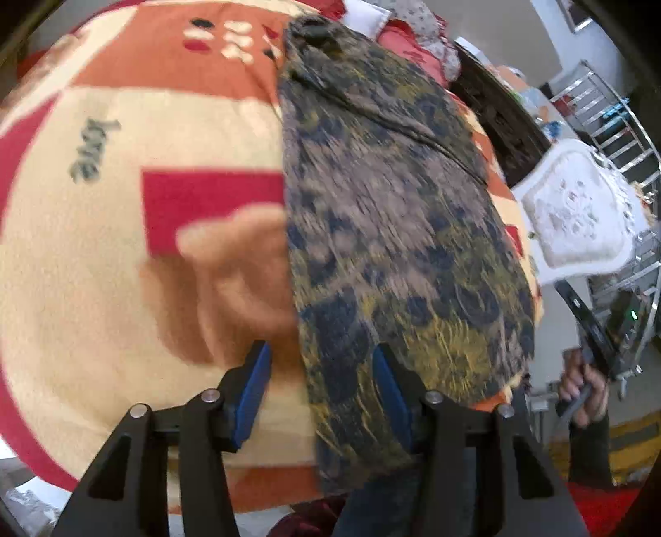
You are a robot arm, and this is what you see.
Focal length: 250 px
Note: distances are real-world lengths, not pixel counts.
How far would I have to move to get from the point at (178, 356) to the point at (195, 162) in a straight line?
108 mm.
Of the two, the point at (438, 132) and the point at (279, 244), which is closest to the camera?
The point at (279, 244).
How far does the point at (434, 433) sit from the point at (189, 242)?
127 mm.
